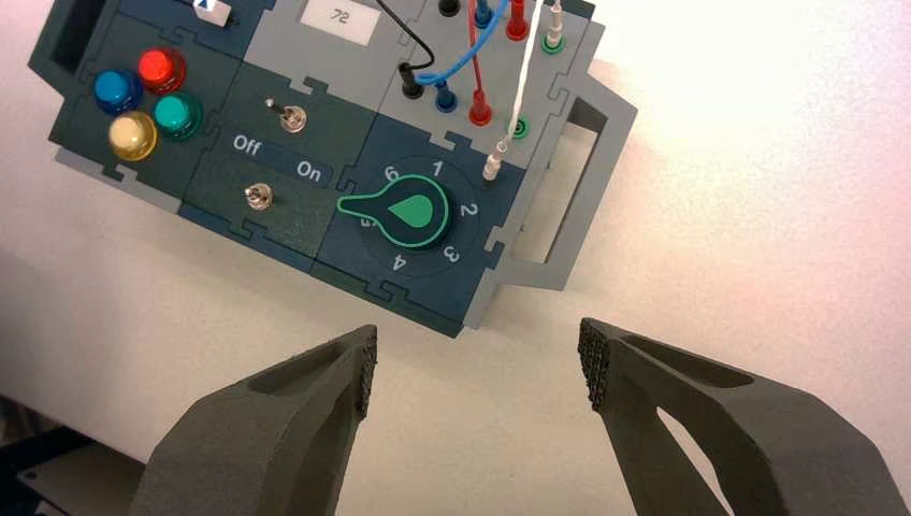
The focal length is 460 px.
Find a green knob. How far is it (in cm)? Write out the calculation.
Location: (414, 212)
Endpoints: (340, 211), (449, 211)
Size in pixels = 449 - 340 = 109 px
True size ≈ 6.4 cm
Distance from the camera = focal length × true size / size in pixels = 460 × 6.4 / 109 = 27.0 cm
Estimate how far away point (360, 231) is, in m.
0.29
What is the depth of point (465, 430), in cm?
35.7
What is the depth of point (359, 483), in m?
0.36
